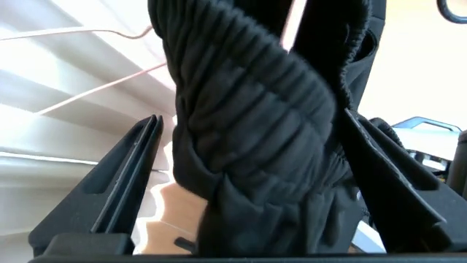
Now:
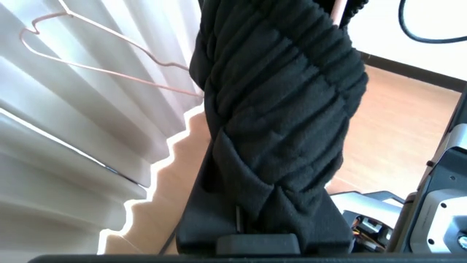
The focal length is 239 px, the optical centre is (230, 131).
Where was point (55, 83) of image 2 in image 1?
[34, 105]
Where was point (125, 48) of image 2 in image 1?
[94, 39]
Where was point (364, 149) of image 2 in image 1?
[382, 74]
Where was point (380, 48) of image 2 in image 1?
out of view
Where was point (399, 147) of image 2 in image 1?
[421, 61]
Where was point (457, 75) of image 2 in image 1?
out of view
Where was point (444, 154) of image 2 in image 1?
out of view
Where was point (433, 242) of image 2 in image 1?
out of view
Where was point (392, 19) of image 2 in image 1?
out of view
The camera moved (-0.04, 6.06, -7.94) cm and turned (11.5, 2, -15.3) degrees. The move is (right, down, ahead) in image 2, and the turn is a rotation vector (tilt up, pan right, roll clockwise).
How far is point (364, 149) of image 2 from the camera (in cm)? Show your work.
Match in image 1: (382, 74)
Lens distortion: small
Corrected for the turn = (382, 74) rotated by (-11.5, -2, 15.3) degrees = (372, 162)
Shift in y = 162 - 149 = 13 px
Pixels from centre = 162 - 131 = 31 px
Depth = (focal length · move down - pixels from centre · move ahead) / shift = (239 · 6.06 - 31 · (-7.94)) / 13 = (1448.34 - (-246.14)) / 13 = 1694.48 / 13 = 130.3 cm
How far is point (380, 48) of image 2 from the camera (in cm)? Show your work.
Match in image 1: out of view, so can't triangulate
Depth by eye ≈ 149.1 cm
